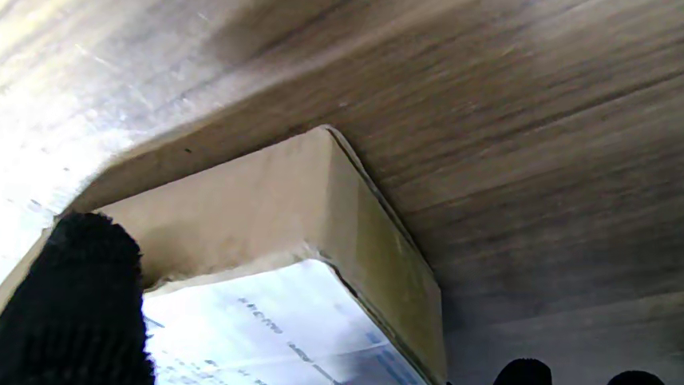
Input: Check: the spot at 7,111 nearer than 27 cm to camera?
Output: Yes
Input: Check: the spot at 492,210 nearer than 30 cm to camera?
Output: Yes
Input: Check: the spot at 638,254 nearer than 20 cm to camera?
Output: Yes
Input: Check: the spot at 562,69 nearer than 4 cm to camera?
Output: No
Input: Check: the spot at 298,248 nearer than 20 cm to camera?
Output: Yes
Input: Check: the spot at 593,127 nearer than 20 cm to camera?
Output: Yes
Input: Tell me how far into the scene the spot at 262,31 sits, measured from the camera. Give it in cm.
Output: 11.0 cm
